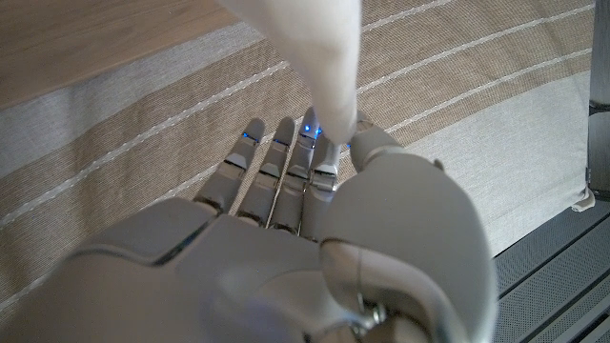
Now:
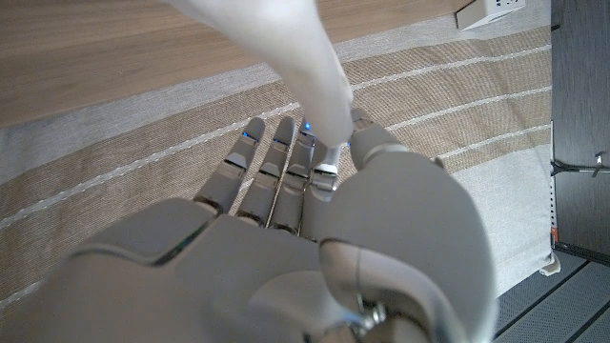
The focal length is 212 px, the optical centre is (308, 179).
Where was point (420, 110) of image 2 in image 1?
[451, 42]
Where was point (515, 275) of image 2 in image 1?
[546, 212]
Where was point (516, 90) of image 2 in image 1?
[554, 12]
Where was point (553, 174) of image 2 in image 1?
[589, 114]
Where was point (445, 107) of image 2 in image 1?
[477, 37]
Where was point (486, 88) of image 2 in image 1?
[521, 12]
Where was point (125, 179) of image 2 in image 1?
[176, 129]
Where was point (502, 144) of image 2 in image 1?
[538, 74]
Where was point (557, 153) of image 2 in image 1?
[592, 92]
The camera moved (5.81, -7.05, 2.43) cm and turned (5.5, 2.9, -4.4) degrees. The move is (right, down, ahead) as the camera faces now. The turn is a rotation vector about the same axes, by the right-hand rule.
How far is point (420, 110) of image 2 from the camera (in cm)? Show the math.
Same point in image 1: (451, 42)
Lens distortion: small, but non-square pixels can throw off triangulation
Depth by eye: about 54.7 cm
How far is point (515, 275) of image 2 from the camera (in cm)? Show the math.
Same point in image 1: (546, 212)
Lens distortion: small, but non-square pixels can throw off triangulation
Depth by eye: about 71.6 cm
